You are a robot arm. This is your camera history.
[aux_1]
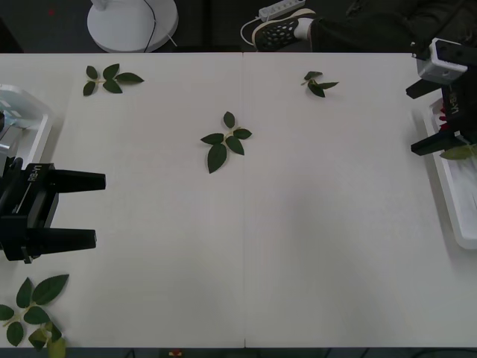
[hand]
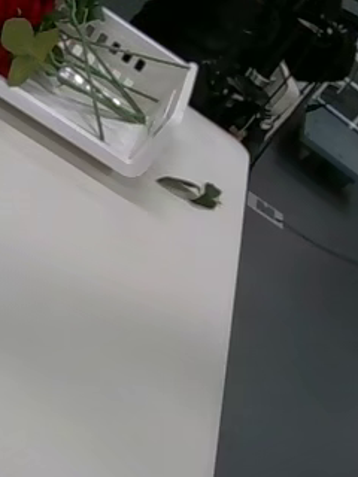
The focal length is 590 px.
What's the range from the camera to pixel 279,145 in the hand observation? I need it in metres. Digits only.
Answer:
3.68
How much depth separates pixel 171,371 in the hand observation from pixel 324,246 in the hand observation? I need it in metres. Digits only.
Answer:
2.38
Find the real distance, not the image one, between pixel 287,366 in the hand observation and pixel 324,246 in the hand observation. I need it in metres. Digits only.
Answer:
1.04
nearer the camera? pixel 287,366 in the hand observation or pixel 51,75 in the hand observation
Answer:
pixel 51,75 in the hand observation
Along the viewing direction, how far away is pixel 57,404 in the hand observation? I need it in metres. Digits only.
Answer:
0.50
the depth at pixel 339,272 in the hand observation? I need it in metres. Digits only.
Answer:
2.87
